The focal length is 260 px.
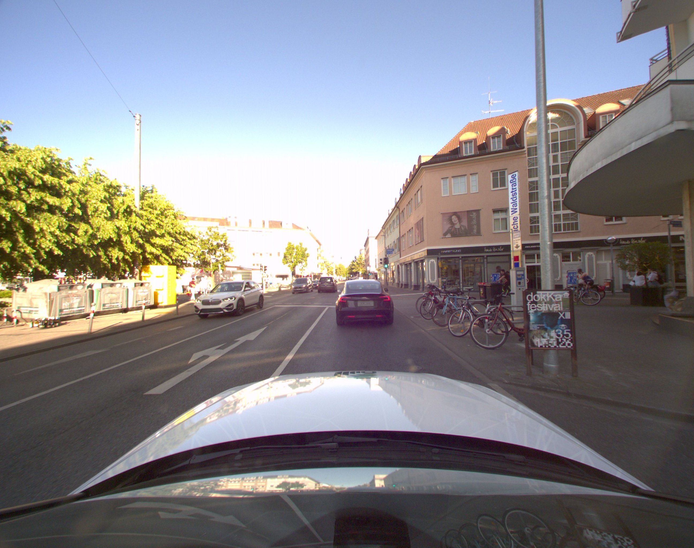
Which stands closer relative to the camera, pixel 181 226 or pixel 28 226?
pixel 28 226

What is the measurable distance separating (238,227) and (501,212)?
69343 millimetres

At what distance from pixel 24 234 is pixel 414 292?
22291mm

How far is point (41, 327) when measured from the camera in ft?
30.5

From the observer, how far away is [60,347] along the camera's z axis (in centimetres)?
681

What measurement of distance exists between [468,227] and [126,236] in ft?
74.5

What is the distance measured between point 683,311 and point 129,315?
19005 millimetres

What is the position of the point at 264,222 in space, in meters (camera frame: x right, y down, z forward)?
(-26.00, -14.83, 77.63)

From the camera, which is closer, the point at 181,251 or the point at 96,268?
the point at 96,268

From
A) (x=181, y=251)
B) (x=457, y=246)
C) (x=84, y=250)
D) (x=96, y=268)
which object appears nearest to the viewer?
(x=84, y=250)

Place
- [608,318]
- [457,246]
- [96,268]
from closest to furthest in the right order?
[608,318], [96,268], [457,246]

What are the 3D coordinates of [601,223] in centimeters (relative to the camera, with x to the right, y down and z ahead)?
(1780, -346, 1849)

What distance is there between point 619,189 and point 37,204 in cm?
1917

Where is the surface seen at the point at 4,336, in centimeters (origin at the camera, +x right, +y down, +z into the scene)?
(-1032, 188, 771)

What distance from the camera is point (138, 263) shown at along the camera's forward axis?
1404 centimetres

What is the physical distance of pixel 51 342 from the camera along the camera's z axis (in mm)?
6992

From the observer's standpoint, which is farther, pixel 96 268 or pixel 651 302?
pixel 96 268

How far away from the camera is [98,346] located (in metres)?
6.74

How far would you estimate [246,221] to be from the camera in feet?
251

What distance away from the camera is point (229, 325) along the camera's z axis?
29.1ft

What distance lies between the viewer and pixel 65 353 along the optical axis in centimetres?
617

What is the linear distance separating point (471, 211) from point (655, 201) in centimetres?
1353

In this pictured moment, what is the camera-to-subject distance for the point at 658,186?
671 cm
